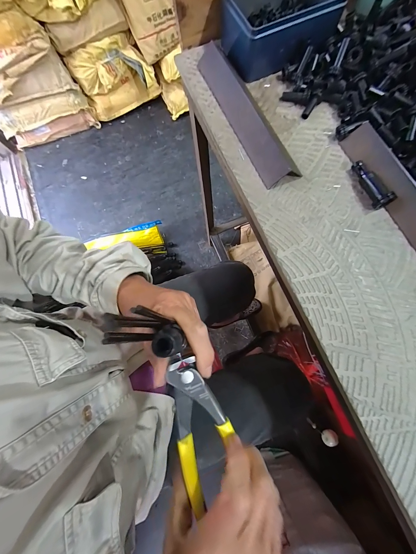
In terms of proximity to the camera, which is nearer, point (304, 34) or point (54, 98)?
point (304, 34)

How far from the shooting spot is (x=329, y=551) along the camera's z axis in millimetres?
558

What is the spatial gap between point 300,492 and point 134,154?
5.747 ft

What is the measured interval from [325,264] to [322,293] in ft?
0.12

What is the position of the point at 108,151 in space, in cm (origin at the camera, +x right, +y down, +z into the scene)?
(-60.5, -76.3, 136.6)

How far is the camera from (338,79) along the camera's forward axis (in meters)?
0.32

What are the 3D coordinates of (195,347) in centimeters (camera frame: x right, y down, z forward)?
(-1.0, 5.5, 17.7)

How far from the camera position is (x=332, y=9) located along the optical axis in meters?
0.30

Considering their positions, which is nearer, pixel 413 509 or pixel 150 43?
pixel 413 509

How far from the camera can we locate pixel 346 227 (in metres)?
0.28

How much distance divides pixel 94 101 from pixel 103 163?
12.83 inches

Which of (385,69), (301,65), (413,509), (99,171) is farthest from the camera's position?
(99,171)

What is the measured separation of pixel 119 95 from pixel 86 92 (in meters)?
0.17

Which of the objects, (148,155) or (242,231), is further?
(148,155)

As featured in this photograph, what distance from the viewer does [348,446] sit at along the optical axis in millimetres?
854

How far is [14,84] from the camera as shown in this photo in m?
1.08

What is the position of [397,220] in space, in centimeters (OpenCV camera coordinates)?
(23.5, -7.0, 27.9)

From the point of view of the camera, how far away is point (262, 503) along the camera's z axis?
159 millimetres

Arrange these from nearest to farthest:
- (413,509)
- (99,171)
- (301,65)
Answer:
(413,509), (301,65), (99,171)

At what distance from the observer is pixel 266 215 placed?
0.29m

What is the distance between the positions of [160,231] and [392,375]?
1.10m

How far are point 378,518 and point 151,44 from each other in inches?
82.92

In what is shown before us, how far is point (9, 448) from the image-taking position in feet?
0.49
